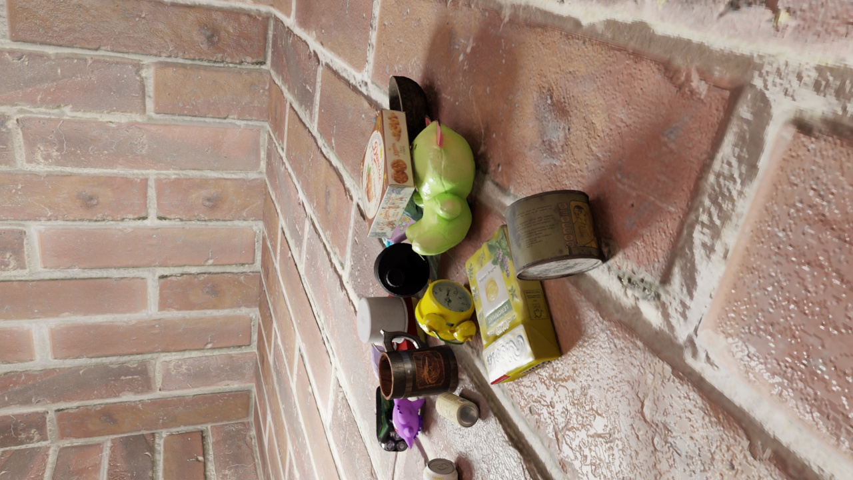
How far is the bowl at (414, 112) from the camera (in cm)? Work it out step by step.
Edge pixels: (392, 76), (424, 128)
Actual size across the line of sight ~ 10.5 cm
Size in the image = sqrt((424 - 392)**2 + (128 - 76)**2) = 61 px
Focal length ~ 610 px
Distance from the camera = focal length * actual size / size in the image = 610 * 10.5 / 61 = 105.0 cm
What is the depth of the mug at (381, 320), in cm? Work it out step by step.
Edge pixels: (356, 321), (408, 321)
Actual size across the line of sight ~ 9.1 cm
Size in the image = 408 - 356 = 52 px
Distance from the camera = focal length * actual size / size in the image = 610 * 9.1 / 52 = 106.8 cm
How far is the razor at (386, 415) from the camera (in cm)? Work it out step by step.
Edge pixels: (378, 386), (399, 451)
Actual size across the line of sight ~ 13.6 cm
Size in the image = sqrt((399 - 378)**2 + (451 - 386)**2) = 68 px
Distance from the camera = focal length * actual size / size in the image = 610 * 13.6 / 68 = 122.0 cm
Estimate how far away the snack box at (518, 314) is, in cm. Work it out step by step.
Edge pixels: (491, 236), (527, 373)
Actual size across the line of sight ~ 18.0 cm
Size in the image = sqrt((527 - 491)**2 + (373 - 236)**2) = 142 px
Distance from the camera = focal length * actual size / size in the image = 610 * 18.0 / 142 = 77.3 cm
